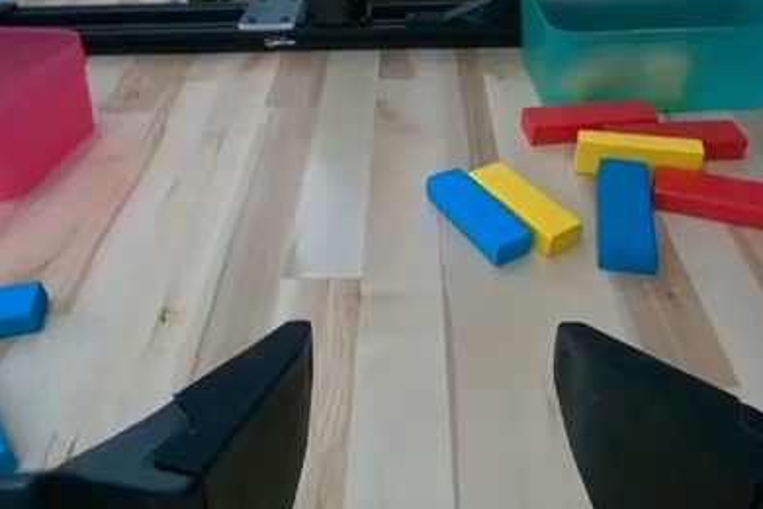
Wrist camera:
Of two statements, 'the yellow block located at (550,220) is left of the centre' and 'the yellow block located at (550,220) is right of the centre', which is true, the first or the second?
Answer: The second
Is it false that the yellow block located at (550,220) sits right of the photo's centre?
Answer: No
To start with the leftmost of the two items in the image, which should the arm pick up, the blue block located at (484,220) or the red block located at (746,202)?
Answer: The blue block
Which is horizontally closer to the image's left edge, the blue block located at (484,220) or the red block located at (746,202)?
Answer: The blue block
